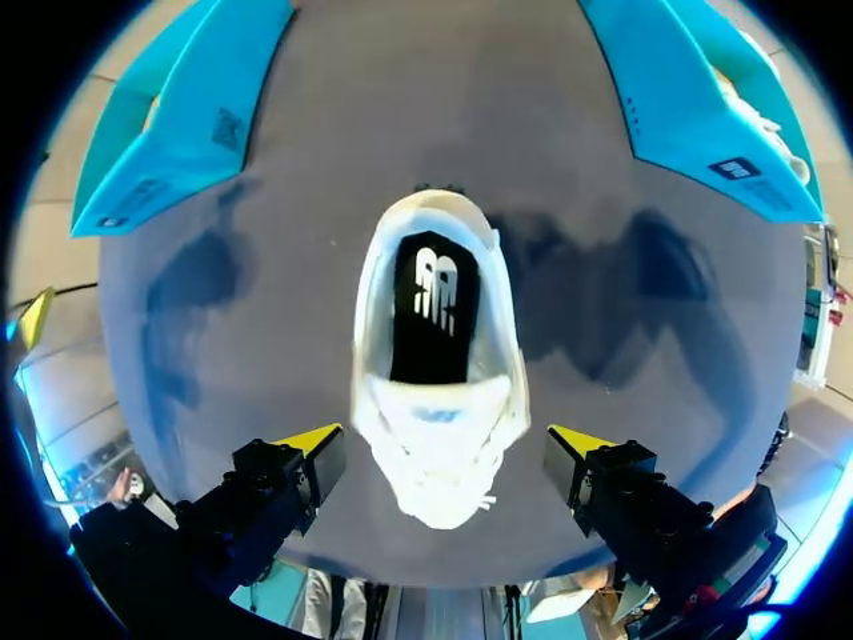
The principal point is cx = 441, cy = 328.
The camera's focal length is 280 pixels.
(1) Give the 3D coordinates of the shoe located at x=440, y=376 relative to the camera origin, in mm, with the axis convention x right, y down, z forward.
Solution: (-4, 36, 208)
(2) What are the coordinates, in mm, of the black insole in a camera-centered frame with axes x right, y down, z forward?
Solution: (-6, -37, 188)
